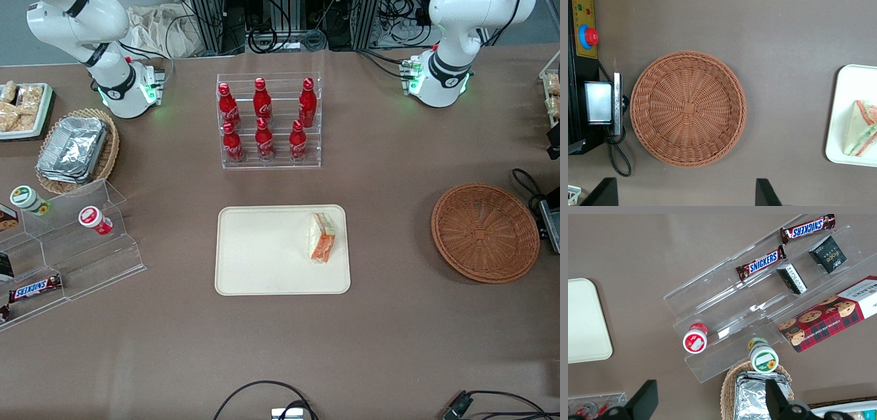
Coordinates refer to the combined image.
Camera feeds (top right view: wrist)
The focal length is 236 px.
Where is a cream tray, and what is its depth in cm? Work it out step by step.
Position in the image: (850, 108)
Opposite edges: (860, 165), (870, 66)
Apparent size = sqrt((870 - 860)^2 + (165 - 66)^2) = 100 px
True size: about 26.6 cm
Distance = focal length * true size / apparent size = 236 * 26.6 / 100 = 62.8 cm
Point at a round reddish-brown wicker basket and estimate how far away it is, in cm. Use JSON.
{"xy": [687, 108], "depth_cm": 62.5}
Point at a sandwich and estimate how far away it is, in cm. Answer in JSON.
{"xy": [867, 129], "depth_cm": 53.9}
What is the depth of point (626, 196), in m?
0.677
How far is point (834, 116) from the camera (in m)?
0.624
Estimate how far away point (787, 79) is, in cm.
62.1
